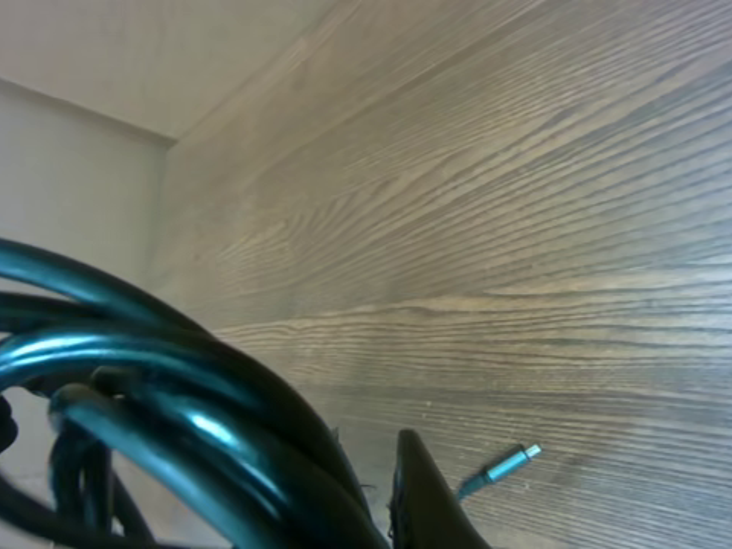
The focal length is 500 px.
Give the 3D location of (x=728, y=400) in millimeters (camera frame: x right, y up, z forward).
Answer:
(184, -64, 243)

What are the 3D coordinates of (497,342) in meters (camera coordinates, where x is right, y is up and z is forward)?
(0.095, -0.049, 0.352)

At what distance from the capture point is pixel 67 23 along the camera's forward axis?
662mm

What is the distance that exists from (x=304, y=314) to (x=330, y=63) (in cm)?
29.7

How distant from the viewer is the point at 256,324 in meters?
0.621

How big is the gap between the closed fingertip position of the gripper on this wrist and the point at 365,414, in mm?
364

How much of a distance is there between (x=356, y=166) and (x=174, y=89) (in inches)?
17.89

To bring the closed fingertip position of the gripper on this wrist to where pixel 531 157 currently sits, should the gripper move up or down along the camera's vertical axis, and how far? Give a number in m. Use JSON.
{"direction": "up", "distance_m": 0.119}

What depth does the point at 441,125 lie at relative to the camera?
427 mm

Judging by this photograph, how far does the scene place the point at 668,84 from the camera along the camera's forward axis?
28.7 centimetres

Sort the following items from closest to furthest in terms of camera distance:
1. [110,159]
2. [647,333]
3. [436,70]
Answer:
1. [647,333]
2. [436,70]
3. [110,159]

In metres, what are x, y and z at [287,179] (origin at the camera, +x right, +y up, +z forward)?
(-0.097, 0.118, 0.617)

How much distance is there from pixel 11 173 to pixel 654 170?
962 mm

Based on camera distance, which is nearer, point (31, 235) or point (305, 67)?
point (305, 67)

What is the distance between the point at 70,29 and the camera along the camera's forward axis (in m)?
0.672

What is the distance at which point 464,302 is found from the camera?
380 millimetres

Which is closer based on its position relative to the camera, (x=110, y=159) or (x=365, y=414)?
(x=365, y=414)

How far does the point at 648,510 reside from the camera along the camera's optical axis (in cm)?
26.3

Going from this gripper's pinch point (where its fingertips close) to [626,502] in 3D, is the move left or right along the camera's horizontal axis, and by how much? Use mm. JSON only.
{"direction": "right", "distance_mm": 144}

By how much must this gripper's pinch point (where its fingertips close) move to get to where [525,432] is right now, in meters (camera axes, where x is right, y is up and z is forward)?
(0.103, -0.071, 0.231)

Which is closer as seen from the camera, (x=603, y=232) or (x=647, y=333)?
(x=647, y=333)

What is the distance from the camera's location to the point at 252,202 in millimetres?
682

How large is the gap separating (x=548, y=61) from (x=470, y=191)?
0.108 metres

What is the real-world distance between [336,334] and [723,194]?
0.341 m

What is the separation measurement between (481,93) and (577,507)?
307 millimetres

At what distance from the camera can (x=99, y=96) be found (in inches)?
32.90

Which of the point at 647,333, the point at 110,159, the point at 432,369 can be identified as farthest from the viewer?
the point at 110,159
